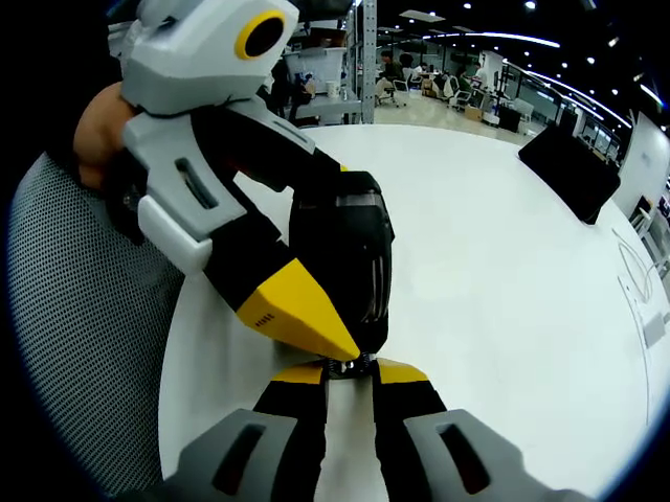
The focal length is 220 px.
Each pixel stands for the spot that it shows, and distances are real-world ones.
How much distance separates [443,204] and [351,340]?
0.636ft

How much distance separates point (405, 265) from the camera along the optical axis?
169 mm

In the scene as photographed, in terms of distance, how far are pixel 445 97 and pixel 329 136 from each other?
4925 mm

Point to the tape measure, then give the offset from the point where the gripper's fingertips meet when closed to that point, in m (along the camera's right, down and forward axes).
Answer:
(350, 245), offset (-0.001, -0.066, -0.041)

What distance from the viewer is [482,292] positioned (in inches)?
5.88

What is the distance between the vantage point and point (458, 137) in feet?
1.24

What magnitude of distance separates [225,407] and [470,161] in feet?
1.41

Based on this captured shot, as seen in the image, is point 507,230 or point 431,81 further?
point 431,81

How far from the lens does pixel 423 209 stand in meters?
0.21

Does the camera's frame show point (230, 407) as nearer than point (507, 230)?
Yes

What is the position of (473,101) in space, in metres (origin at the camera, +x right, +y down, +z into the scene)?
(2.607, -3.101, 3.061)

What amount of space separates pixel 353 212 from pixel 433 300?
0.325 ft

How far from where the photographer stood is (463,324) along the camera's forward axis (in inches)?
5.28

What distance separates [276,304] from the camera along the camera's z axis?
6.9cm

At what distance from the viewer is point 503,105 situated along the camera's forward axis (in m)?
2.80

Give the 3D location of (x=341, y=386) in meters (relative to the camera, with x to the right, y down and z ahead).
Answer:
(-0.001, 0.076, 0.114)

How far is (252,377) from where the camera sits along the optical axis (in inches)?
4.58

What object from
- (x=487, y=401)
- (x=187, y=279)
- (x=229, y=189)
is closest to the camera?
(x=229, y=189)
